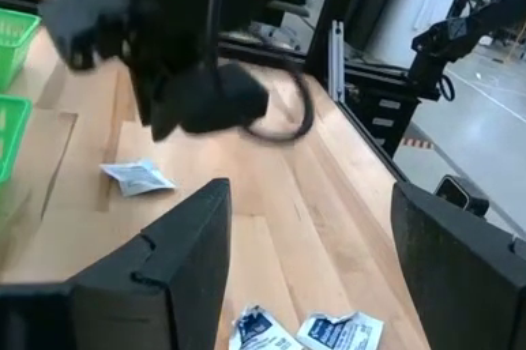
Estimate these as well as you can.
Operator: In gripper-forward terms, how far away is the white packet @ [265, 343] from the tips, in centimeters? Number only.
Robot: 11.3
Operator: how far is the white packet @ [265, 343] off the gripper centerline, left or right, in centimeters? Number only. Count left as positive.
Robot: 1.7
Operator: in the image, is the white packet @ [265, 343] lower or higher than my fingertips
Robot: lower
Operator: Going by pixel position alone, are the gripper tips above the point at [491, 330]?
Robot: yes
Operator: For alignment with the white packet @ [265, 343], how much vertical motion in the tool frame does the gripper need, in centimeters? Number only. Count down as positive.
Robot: 16.7
